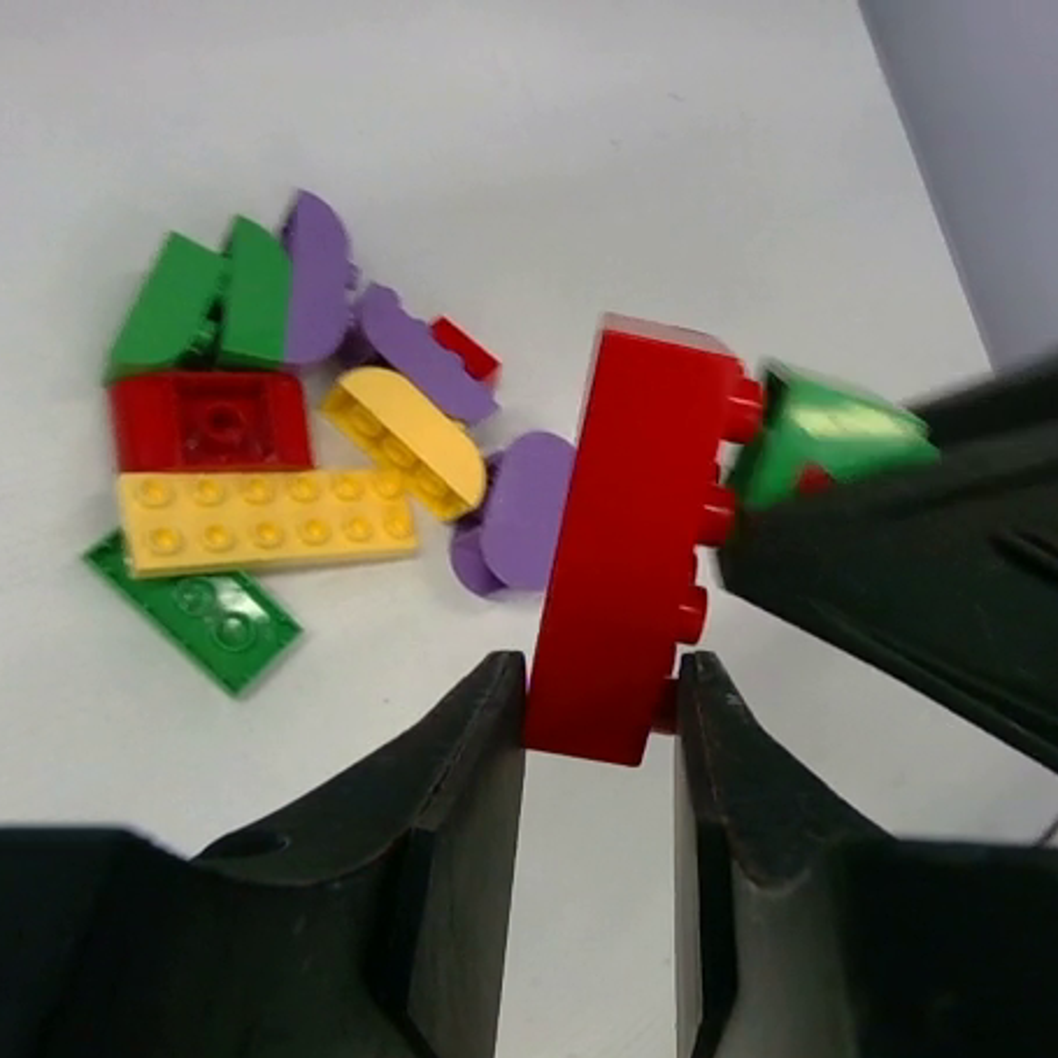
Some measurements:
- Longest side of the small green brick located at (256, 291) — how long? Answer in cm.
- 4.9 centimetres.
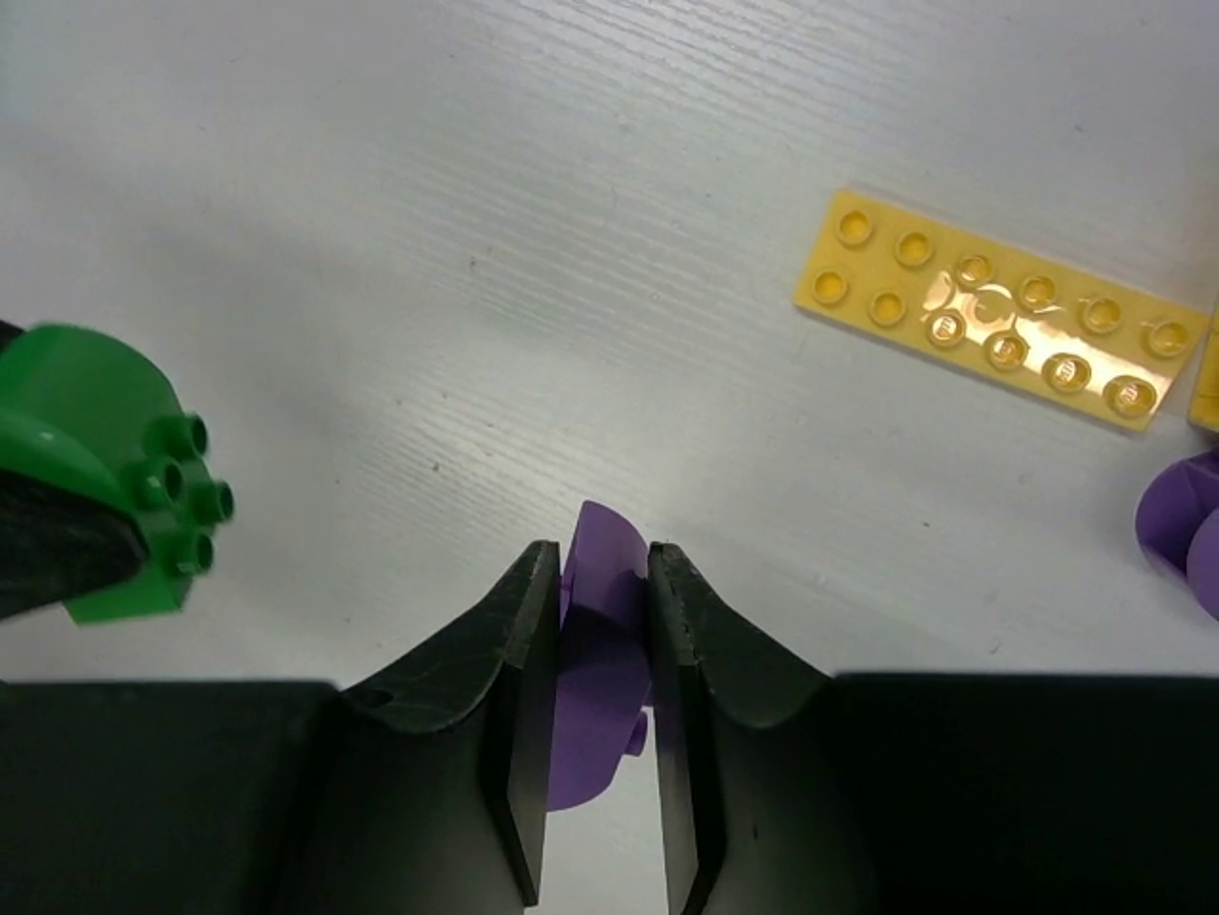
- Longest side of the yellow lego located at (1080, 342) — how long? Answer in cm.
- 9.4 centimetres.
